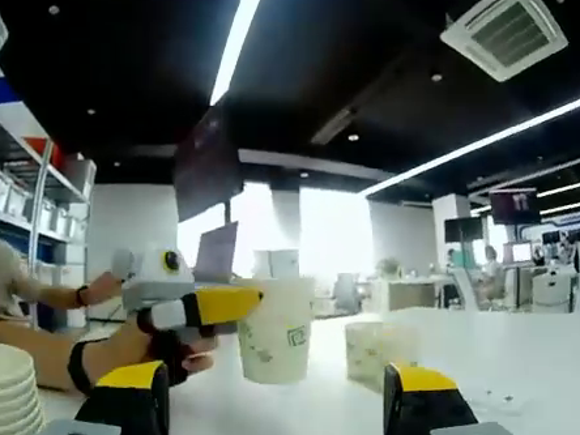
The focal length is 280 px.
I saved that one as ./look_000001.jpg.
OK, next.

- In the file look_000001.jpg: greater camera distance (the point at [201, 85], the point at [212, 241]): The point at [201, 85]
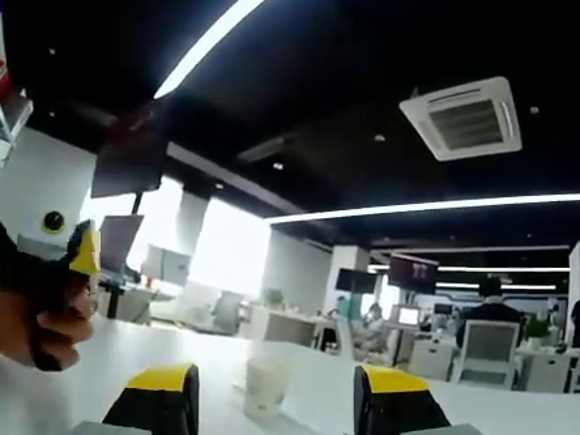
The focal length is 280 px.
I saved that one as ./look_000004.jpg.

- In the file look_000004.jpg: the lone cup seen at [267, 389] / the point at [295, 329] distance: 166.7 inches
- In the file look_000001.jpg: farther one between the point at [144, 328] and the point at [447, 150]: The point at [447, 150]
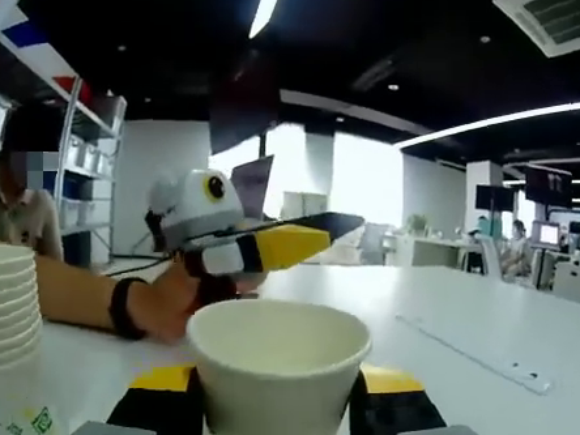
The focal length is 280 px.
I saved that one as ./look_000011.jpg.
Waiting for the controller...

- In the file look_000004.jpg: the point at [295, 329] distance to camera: 167.1 inches
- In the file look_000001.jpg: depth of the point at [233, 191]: 33.8 inches
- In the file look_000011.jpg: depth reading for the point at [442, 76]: 117.4 inches
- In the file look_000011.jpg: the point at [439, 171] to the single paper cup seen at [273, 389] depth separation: 233.1 inches
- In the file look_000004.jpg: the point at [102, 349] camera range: 15.7 inches
